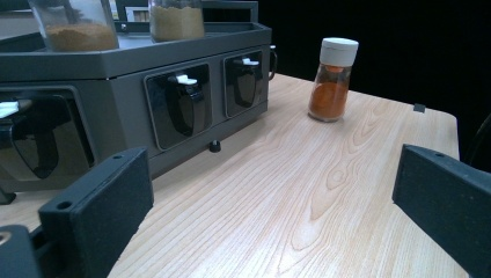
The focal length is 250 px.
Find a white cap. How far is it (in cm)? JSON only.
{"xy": [339, 52], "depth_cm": 36.3}
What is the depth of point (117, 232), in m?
0.071
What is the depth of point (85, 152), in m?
0.201
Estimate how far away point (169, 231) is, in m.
0.201
